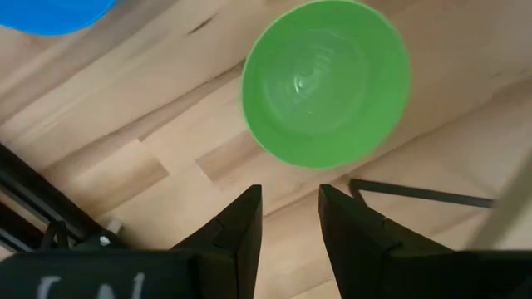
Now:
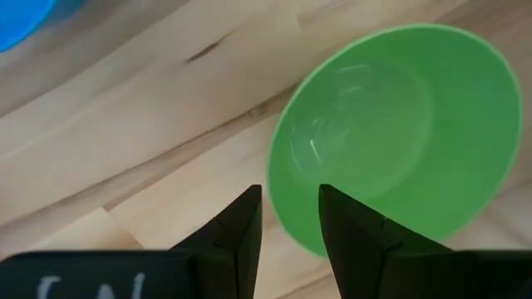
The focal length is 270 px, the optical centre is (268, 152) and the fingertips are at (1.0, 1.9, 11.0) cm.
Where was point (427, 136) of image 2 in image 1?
[364, 85]
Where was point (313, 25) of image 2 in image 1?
[275, 4]
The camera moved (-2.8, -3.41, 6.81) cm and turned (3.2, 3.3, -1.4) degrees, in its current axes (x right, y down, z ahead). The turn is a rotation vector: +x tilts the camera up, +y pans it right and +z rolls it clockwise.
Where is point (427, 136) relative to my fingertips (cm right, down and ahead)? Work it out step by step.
Match in image 1: (364, 85)
Lens distortion: small
Without the rotation = (364, 85) rotated by (-3.2, -3.3, 1.4) degrees = (347, 104)
Disparity in x = 347 - 427 = -80 px
Pixels from centre = 347 - 268 = 79 px
Depth = (focal length * move right - pixels from centre * move ahead) / disparity = (270 * (-2.8) - 79 * 6.81) / (-80) = (-756 - 537.99) / (-80) = -1293.99 / (-80) = 16.2 cm
Right of the camera = (x - centre x) * depth / focal length = (427 - 268) * 16.2 / 270 = 9.5 cm
Down from the camera = (y - centre y) * depth / focal length = (136 - 152) * 16.2 / 270 = -1.0 cm
From the fingertips = (right, down, depth) - fingertips = (9.5, -1.0, 16.2) - (1.0, 1.9, 11.0) = (8.5, -2.9, 5.2) cm
Is that point where the fingertips would close? no
